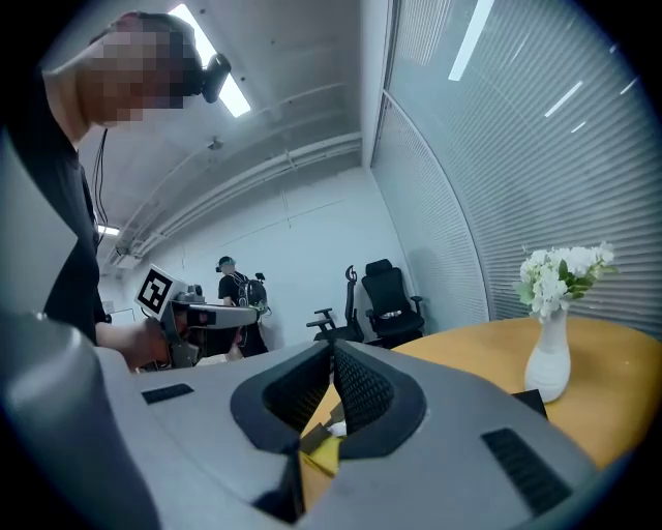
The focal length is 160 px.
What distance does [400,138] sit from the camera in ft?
3.251

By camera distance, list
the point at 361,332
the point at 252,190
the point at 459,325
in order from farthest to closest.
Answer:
the point at 252,190 → the point at 361,332 → the point at 459,325

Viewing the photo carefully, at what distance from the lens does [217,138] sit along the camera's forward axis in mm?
1220

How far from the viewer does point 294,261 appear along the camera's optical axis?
7.071 ft

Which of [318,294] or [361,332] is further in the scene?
[318,294]

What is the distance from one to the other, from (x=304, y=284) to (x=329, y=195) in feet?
4.352

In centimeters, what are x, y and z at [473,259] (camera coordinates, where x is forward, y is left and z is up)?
(72.5, -81.6, 2.9)

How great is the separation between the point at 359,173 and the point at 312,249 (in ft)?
4.426

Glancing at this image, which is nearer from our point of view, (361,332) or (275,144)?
(361,332)

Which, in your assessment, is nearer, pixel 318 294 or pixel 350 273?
pixel 350 273

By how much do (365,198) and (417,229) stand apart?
3.404 ft

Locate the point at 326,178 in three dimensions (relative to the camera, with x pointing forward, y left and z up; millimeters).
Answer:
(2203, 88, 1304)

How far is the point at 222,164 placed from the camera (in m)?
1.969

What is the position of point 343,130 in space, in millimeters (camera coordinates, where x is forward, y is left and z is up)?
(1945, -178, 2019)

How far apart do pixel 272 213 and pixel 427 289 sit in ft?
7.561

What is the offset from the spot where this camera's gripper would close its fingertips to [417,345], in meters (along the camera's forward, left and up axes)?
(0.454, -0.360, -0.283)

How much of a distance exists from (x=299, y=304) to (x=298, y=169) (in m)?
2.106

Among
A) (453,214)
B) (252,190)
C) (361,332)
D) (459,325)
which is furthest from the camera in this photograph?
(252,190)

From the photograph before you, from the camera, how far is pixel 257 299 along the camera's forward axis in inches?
62.34

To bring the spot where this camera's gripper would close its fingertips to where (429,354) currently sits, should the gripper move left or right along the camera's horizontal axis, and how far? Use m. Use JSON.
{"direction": "right", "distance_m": 0.359}

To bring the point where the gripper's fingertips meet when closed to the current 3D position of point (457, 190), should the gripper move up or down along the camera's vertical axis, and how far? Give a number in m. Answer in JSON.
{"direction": "up", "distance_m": 0.461}

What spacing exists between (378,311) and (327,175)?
81.75 inches

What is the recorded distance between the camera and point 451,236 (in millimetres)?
874

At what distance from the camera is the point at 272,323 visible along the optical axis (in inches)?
82.63

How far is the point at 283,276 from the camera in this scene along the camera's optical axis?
2152 mm

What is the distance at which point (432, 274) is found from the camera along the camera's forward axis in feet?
4.131

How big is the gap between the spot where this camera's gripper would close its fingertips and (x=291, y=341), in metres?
2.267
